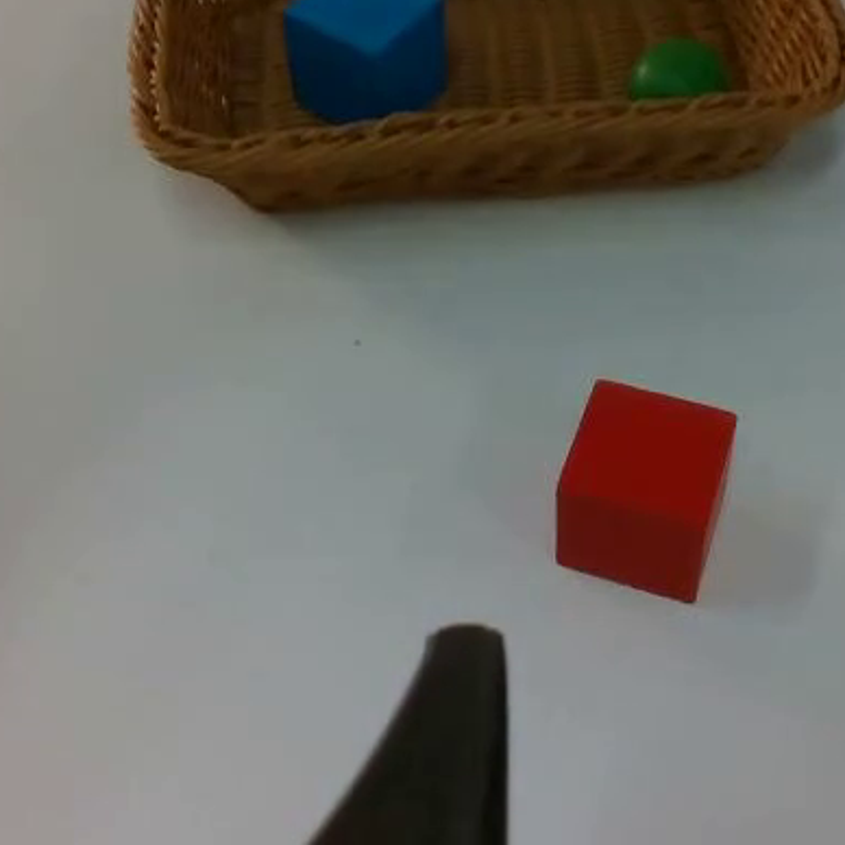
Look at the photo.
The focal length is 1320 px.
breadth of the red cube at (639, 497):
5.1 cm.
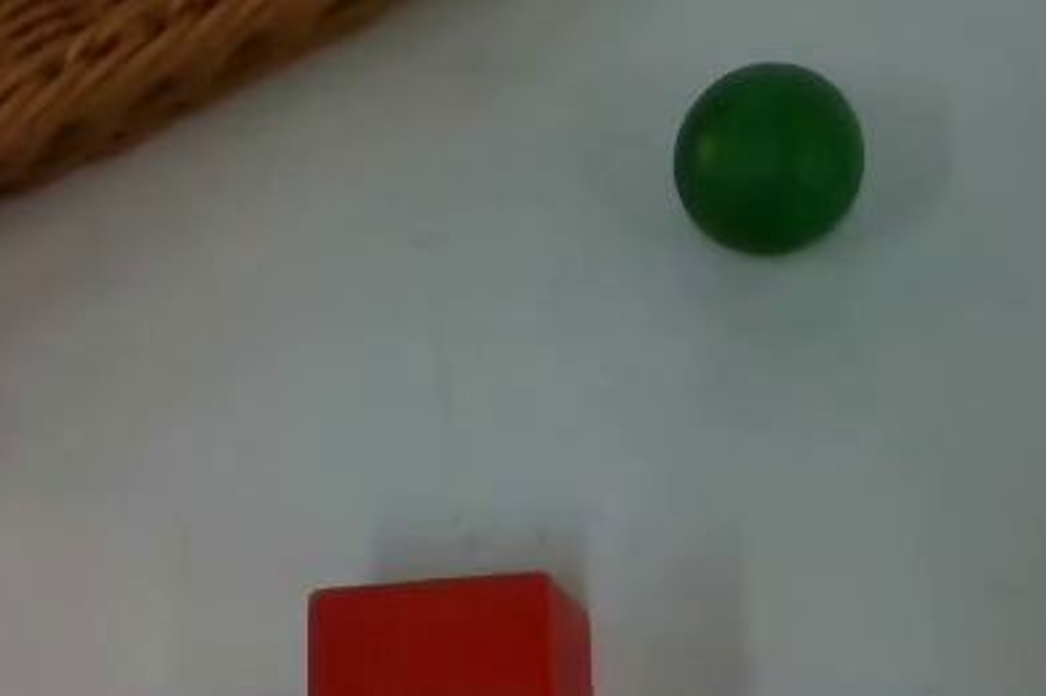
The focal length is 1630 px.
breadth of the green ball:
4.2 cm.
